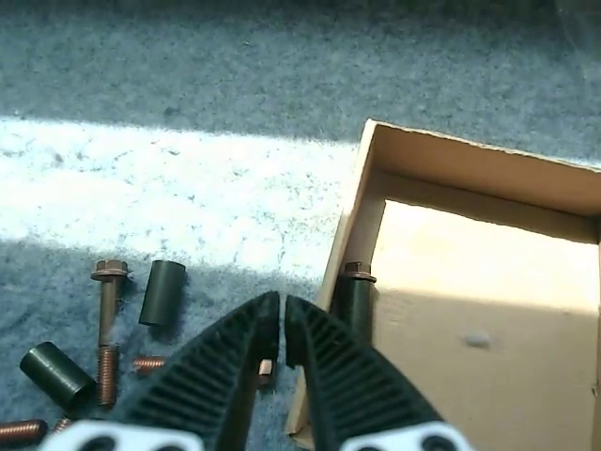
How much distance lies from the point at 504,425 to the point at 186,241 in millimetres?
196

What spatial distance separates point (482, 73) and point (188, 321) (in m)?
0.248

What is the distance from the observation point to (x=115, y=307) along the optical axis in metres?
0.228

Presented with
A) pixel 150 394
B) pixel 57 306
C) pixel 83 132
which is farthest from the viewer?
pixel 83 132

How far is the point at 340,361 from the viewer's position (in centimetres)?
9.8

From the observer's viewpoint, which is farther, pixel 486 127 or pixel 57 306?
pixel 486 127

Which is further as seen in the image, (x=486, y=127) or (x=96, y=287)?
(x=486, y=127)

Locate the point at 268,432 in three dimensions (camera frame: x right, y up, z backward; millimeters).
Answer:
(-22, -103, -213)

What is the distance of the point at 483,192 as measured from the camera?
0.253 m

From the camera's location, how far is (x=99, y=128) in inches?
10.85

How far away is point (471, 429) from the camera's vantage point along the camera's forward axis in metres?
0.212

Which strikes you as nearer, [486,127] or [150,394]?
[150,394]

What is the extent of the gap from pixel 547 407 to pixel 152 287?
0.212 m

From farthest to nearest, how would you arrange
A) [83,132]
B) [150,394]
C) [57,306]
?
[83,132], [57,306], [150,394]

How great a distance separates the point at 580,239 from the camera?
24.5 cm

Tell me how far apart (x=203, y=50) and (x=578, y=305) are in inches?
11.23

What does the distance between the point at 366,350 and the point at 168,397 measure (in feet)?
0.146

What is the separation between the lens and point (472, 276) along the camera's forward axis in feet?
0.782

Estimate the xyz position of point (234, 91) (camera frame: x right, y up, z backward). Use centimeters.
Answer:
(-5.2, 9.1, -28.6)

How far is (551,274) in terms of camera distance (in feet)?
0.781

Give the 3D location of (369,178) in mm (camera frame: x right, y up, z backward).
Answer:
(36, 29, -261)

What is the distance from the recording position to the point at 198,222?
253 millimetres

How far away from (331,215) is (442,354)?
9.8 cm
